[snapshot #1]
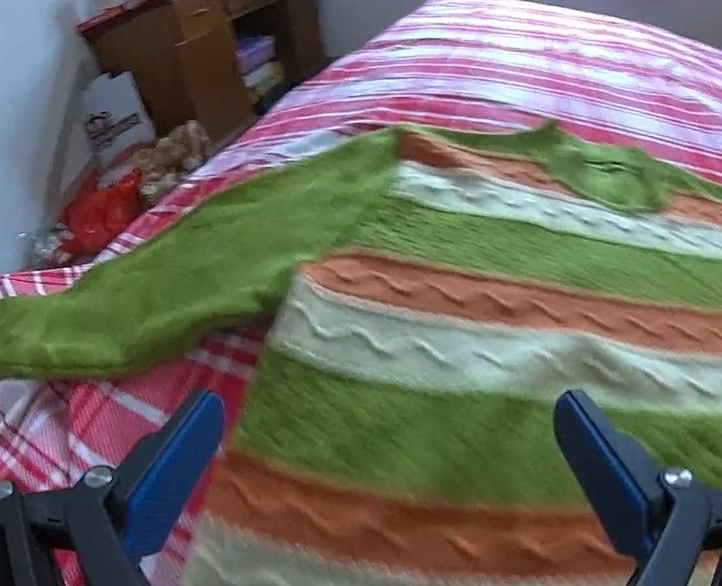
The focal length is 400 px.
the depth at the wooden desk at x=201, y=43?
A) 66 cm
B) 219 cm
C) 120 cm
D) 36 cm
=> C)
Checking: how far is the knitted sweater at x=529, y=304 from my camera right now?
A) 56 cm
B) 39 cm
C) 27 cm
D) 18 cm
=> D)
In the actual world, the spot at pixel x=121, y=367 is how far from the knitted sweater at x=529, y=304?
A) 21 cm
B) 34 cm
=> A)
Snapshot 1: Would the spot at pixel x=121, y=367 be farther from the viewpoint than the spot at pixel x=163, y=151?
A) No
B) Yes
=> A)
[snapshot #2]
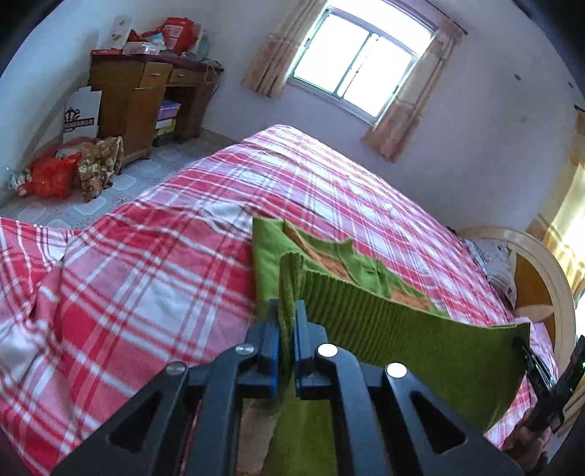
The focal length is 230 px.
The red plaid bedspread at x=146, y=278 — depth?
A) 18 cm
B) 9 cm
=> A)
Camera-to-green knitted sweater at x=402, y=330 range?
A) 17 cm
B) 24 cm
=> A)
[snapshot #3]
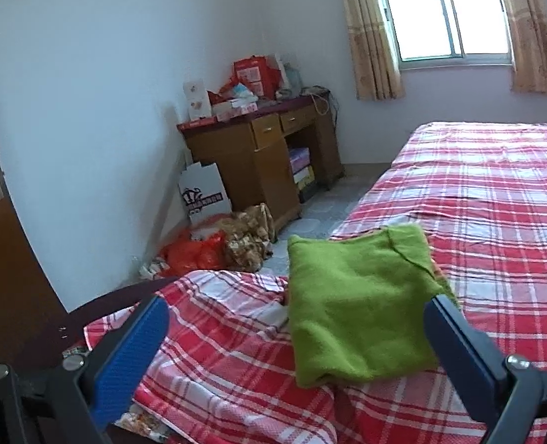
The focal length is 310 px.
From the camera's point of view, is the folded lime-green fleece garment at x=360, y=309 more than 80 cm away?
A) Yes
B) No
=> B)
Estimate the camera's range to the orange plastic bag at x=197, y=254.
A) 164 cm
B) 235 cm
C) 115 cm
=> A)
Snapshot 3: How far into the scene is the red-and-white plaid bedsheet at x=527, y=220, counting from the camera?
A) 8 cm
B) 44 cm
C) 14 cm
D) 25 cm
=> B)
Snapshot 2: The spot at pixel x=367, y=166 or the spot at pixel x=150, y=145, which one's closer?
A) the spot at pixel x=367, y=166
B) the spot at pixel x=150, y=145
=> B)
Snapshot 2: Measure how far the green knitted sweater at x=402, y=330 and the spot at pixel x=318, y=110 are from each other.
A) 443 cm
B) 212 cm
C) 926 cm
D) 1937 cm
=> B)
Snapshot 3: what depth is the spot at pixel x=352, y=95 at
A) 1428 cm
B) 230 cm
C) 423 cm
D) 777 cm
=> B)
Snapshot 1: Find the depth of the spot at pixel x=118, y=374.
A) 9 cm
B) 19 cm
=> B)
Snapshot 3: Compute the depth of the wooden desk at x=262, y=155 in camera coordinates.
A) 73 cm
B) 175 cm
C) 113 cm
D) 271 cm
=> B)
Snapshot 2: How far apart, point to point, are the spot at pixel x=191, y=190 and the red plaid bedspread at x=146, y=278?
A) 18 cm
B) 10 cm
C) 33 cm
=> A)
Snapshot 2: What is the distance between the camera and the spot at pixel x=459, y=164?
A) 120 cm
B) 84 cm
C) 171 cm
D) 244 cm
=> C)
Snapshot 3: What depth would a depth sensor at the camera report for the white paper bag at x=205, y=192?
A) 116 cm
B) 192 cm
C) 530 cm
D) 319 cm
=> B)
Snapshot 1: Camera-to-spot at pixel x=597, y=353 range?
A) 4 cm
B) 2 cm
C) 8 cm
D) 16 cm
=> D)
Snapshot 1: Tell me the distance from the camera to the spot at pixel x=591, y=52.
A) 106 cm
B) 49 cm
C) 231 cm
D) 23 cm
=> B)
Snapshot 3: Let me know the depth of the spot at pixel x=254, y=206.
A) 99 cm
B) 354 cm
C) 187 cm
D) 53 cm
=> C)
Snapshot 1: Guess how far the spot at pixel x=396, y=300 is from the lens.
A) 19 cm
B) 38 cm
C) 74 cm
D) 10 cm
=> A)
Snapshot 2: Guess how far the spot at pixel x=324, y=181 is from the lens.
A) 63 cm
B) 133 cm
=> A)
